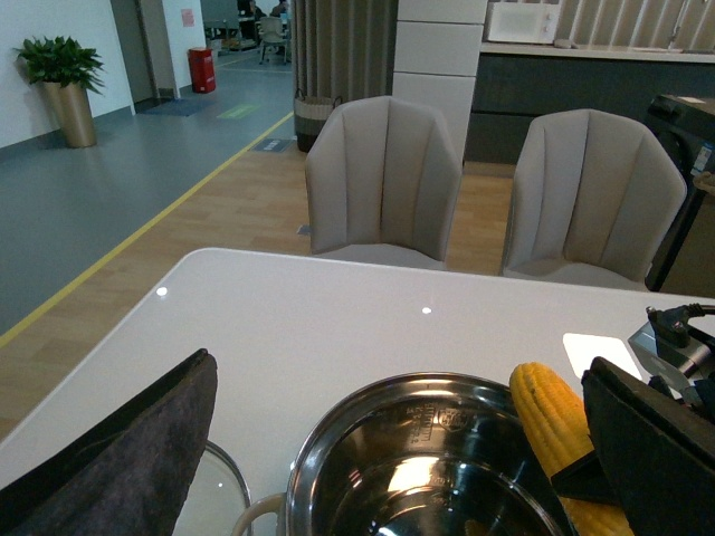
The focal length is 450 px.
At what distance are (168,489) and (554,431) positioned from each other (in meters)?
0.263

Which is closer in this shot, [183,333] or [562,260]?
[183,333]

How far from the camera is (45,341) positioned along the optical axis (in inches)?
68.94

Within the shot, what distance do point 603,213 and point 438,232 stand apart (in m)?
0.493

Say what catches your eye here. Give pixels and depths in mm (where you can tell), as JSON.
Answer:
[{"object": "pot", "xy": [392, 385], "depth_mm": 378}, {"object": "corn", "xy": [552, 415], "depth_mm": 287}, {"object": "white card", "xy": [599, 352]}]

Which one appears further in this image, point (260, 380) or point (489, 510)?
point (260, 380)

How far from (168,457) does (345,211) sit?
4.638 ft

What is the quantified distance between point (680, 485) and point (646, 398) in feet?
0.049

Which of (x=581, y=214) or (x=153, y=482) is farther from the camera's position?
(x=581, y=214)

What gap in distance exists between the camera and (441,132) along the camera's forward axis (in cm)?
129.8

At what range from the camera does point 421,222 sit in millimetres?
1434

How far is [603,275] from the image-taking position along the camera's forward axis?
1374mm

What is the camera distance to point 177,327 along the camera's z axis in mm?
672

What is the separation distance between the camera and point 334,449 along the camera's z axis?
0.340 m

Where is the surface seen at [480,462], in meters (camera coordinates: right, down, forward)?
(0.109, 0.165, 0.386)

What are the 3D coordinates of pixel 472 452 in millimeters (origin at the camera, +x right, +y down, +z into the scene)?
(101, 157, 387)

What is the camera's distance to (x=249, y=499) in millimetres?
420

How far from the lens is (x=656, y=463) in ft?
0.256
